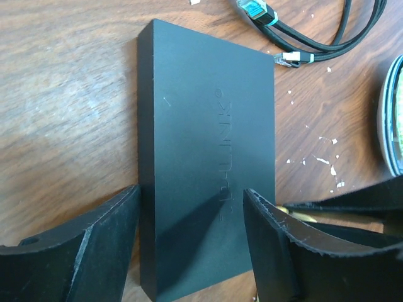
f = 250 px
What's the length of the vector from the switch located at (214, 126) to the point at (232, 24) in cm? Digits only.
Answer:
10
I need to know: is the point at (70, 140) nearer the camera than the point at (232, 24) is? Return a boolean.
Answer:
true
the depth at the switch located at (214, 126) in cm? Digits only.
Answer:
15
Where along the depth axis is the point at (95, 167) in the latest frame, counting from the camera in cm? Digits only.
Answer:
14
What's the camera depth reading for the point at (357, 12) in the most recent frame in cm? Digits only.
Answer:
32
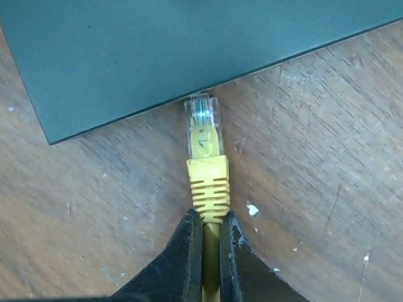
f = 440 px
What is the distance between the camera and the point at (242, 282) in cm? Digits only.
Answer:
9
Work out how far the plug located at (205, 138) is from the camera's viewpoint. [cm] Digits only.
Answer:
14
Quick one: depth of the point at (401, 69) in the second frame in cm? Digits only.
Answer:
15
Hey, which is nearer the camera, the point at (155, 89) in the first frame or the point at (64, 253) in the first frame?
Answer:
point at (64, 253) in the first frame
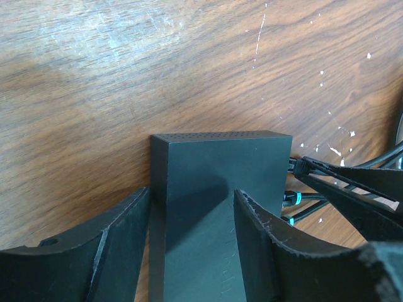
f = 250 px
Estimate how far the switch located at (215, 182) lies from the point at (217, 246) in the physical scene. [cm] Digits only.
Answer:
5
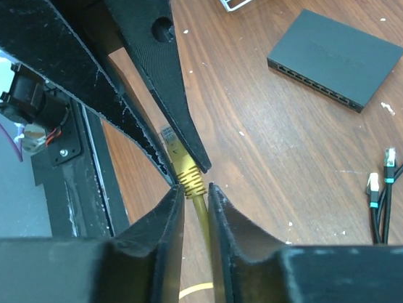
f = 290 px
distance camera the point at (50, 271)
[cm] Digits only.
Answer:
3
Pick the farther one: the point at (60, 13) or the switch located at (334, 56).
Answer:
switch located at (334, 56)
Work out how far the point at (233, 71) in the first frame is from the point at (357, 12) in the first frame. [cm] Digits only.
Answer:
28
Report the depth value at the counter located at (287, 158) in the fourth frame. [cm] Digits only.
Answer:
42
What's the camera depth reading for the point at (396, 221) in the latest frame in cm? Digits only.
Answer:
36
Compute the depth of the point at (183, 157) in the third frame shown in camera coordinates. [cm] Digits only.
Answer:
13
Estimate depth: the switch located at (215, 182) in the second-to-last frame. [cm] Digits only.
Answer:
15
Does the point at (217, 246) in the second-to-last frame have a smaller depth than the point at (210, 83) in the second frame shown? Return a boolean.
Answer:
false
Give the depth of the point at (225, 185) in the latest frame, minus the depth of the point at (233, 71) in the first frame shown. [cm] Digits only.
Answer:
28
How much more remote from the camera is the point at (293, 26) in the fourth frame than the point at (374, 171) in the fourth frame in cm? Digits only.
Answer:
6
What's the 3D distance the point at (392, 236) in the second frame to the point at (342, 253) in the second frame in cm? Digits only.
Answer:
2
